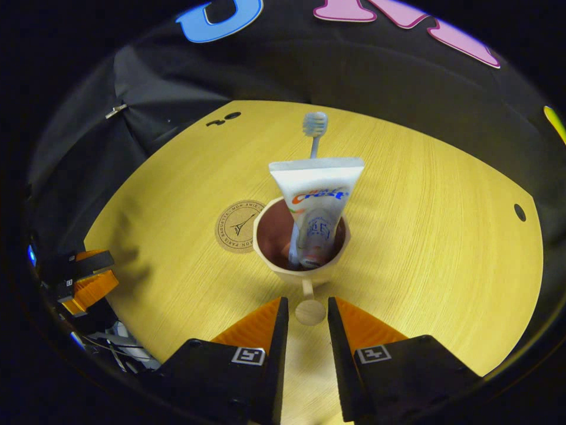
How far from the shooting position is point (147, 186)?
391mm

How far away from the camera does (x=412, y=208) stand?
0.763 ft

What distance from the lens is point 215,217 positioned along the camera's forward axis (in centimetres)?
28.5

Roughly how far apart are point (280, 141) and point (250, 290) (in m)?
0.320

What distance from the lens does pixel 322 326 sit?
0.171 meters

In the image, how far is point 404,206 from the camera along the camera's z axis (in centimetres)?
23.7

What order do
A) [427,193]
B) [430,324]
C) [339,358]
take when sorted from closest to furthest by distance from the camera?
[339,358], [430,324], [427,193]

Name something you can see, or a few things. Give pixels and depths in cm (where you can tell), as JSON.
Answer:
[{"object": "toothpaste", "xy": [315, 200]}, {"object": "toothbrush", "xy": [314, 127]}, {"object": "coaster", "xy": [237, 226], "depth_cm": 26.8}, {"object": "cup", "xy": [303, 273], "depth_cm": 12.3}]

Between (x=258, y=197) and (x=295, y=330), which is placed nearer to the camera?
(x=295, y=330)

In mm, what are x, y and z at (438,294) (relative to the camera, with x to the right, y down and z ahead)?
(190, 117, 154)

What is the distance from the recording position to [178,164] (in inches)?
16.17

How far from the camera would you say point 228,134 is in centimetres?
43.6

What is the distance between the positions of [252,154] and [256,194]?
0.122 meters

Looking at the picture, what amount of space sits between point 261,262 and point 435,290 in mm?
230

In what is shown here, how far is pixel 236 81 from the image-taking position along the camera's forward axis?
0.474 meters

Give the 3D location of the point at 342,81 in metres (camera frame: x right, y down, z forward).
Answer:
(0.127, -0.353, 0.330)

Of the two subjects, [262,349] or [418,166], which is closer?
[262,349]

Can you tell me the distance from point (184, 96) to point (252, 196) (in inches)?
26.59
